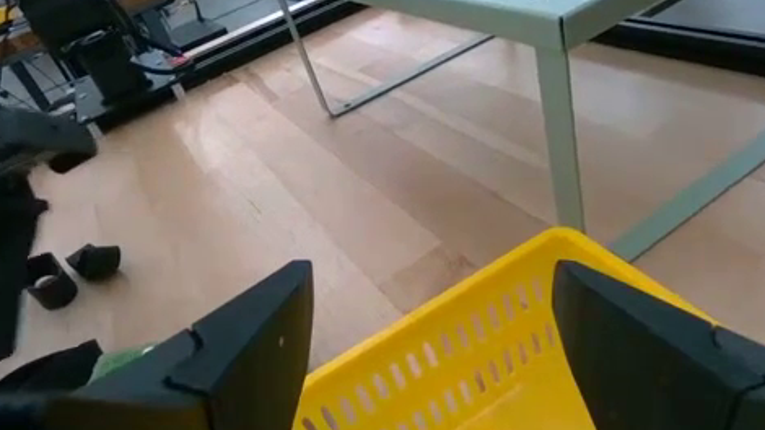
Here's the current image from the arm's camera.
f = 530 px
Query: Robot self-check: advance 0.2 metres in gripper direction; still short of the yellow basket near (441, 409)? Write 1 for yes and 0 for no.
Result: 0
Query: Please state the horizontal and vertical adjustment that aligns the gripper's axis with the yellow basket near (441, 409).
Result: 0.009 metres right, then 0.092 metres down
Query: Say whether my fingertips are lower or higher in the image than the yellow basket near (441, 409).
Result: higher
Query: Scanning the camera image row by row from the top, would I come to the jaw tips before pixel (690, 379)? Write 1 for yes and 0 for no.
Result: 1
